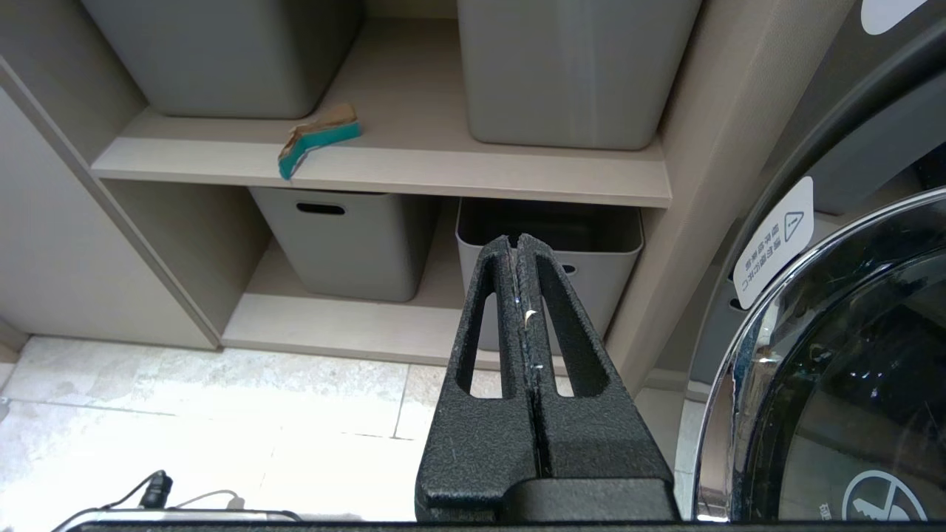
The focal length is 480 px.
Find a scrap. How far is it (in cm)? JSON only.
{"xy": [317, 139], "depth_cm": 61.2}
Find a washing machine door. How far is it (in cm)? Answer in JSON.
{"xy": [842, 383], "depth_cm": 27.8}
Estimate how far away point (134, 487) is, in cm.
78.4
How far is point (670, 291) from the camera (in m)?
0.586
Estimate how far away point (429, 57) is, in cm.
76.7
